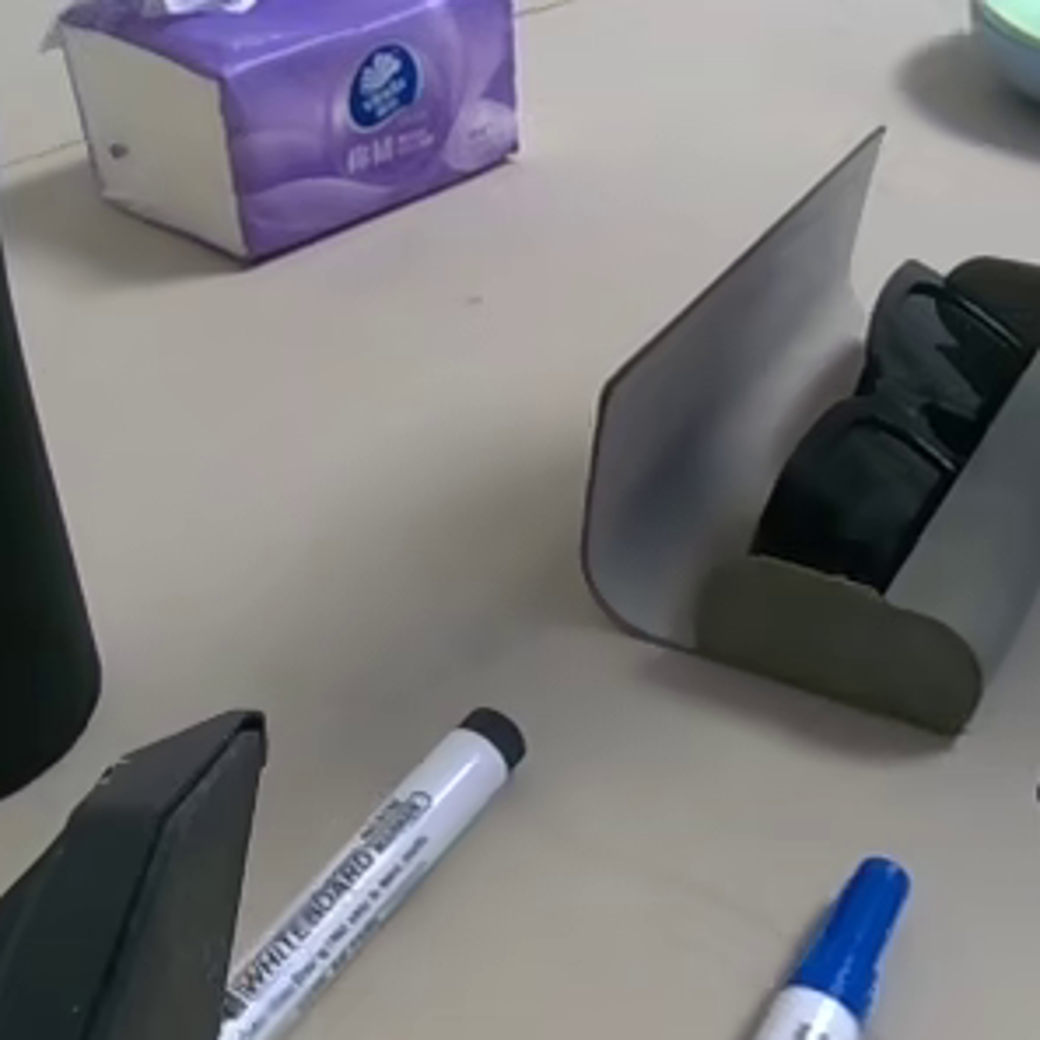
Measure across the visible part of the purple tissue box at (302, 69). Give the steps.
Actual size ≈ 15.3 cm
Opposite edges: (84, 143), (512, 0)
Size in pixels = √((512 − 84)² + (143 − 0)²) = 451 px
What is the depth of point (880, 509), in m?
0.284
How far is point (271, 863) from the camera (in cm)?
25.5
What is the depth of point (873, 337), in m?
0.345
